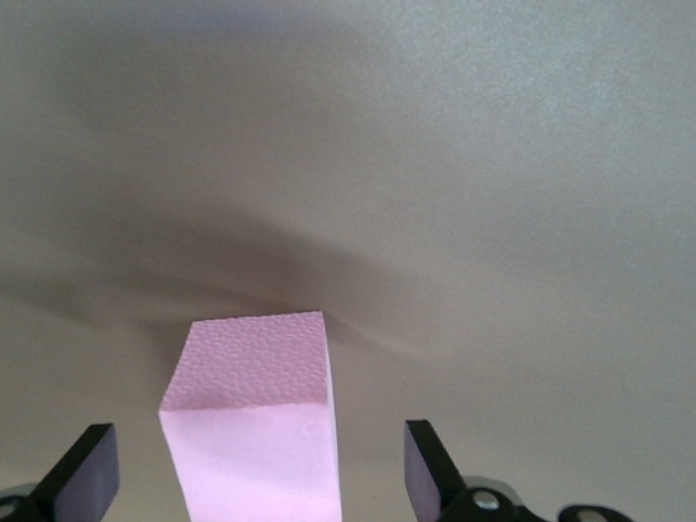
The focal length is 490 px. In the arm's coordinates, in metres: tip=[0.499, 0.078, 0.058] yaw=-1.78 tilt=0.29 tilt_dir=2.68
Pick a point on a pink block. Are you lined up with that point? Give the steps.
Pink block: pixel (254, 443)
Where the gripper would land: (262, 427)
Gap right in the image ≈ -0.003 m
Gap up in the image ≈ -0.006 m
Image right, in the arm's axes = (cos(yaw), sin(yaw)) = (cos(-1.78), sin(-1.78)) = (-0.208, -0.978)
Image up, in the arm's axes = (-sin(yaw), cos(yaw)) = (0.978, -0.208)
Move = gap right × image right + gap up × image up = -0.003 × (-0.208, -0.978) + (-0.006) × (0.978, -0.208) = (-0.005, 0.004) m
Goal = tip + move = (0.499, 0.078) + (-0.005, 0.004) = (0.494, 0.082) m
Distance to move = √((-0.005)² + 0.004²) = 0.006 m
Lined up (within 0.02 m)? 0.006 < 0.02, so yes
